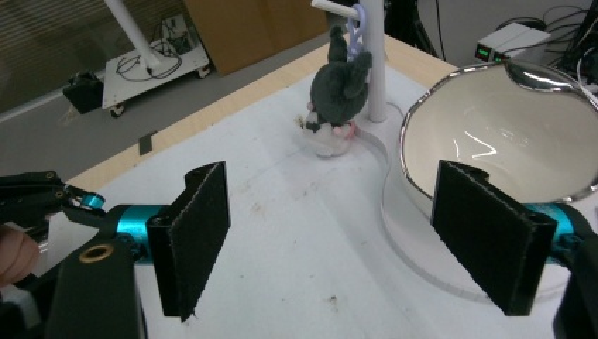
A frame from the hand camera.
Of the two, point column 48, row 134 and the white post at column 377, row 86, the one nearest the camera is the white post at column 377, row 86.
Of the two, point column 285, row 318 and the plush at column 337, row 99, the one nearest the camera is point column 285, row 318.
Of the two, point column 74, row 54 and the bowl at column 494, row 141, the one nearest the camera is the bowl at column 494, row 141.
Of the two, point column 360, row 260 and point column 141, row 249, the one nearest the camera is point column 141, row 249.
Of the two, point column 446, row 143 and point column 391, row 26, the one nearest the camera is point column 446, row 143.
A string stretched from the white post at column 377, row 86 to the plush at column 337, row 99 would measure 6 cm.
